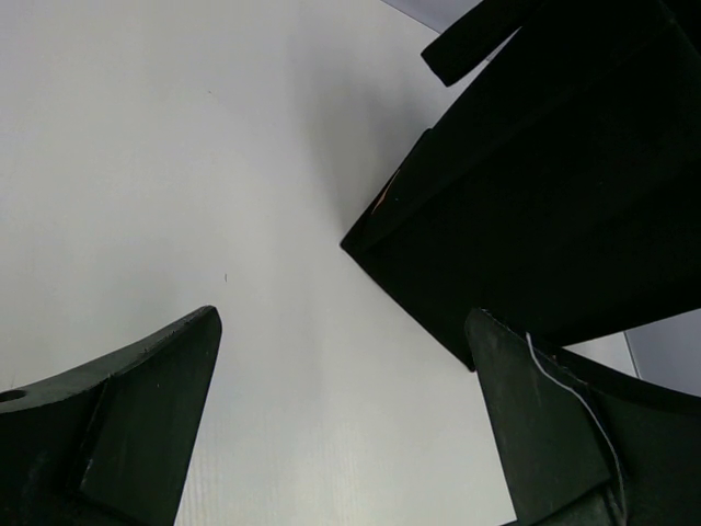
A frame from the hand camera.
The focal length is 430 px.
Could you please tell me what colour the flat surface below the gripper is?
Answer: The flat surface is a pale greyish white.
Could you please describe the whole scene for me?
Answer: The camera looks past two dark gripper fingers, one at each lower corner, towards a plain and mostly empty surface. A large dark object with straight edges and a pointed corner fills much of the upper right, and it is too dark to make out exactly what it is. A thin, light strand runs along the right finger.
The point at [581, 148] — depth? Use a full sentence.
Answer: From the viewpoint of this photo, the point at [581, 148] is 26.9 cm away.
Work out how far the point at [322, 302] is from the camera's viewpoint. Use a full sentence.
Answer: The z-distance from the camera to the point at [322, 302] is 39.7 cm.
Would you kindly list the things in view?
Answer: In view are two gripper fingers, a large black angular object, a thin light-coloured strand on the right finger, and a flat surface.
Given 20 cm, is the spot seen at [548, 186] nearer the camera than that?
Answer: no
